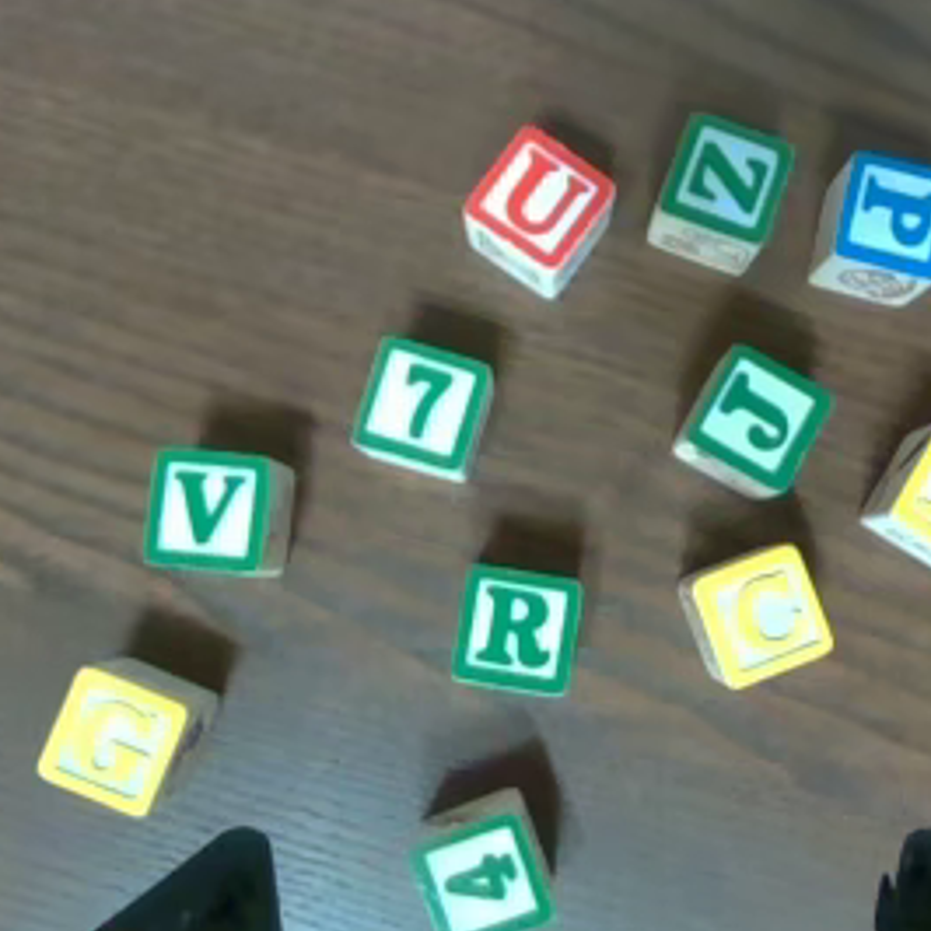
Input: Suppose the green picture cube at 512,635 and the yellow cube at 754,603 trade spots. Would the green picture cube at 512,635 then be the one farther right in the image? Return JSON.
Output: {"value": "yes"}
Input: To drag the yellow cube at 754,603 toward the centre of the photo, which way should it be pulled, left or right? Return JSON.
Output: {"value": "left"}
